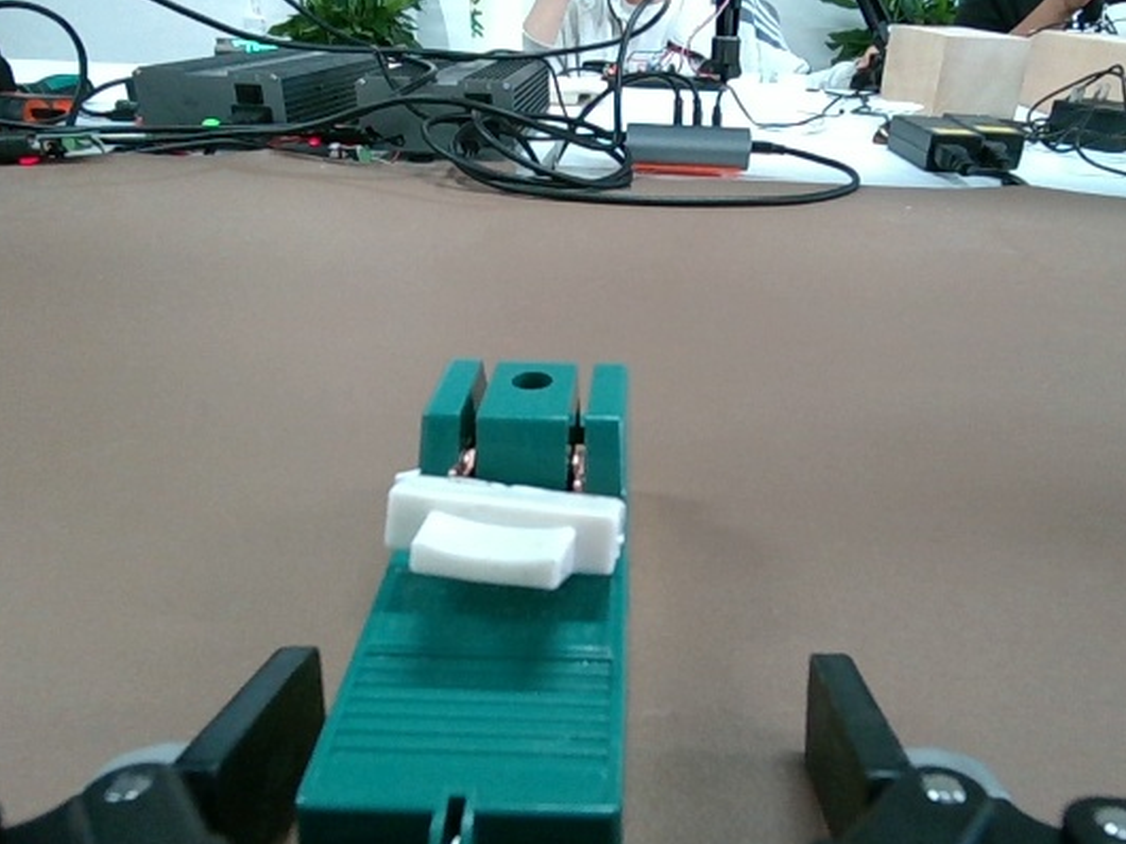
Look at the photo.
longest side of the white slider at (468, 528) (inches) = 1.5
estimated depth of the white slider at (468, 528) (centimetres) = 13.2
